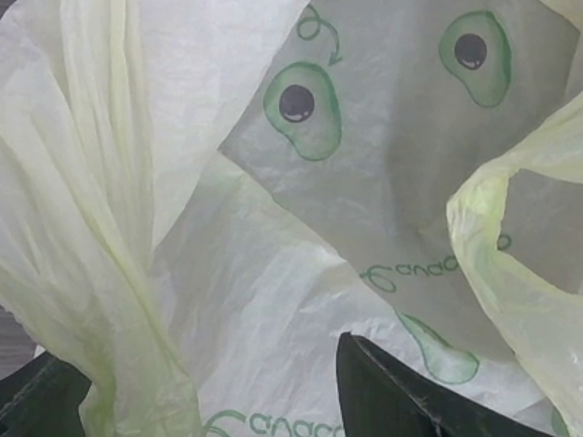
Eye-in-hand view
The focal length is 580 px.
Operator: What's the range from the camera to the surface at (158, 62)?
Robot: 6.6 inches
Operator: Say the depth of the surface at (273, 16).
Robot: 7.6 inches
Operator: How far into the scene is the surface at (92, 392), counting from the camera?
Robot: 4.8 inches
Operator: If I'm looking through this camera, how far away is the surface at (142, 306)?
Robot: 5.0 inches
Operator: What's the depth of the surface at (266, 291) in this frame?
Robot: 9.7 inches
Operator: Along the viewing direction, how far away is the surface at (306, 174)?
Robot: 14.2 inches
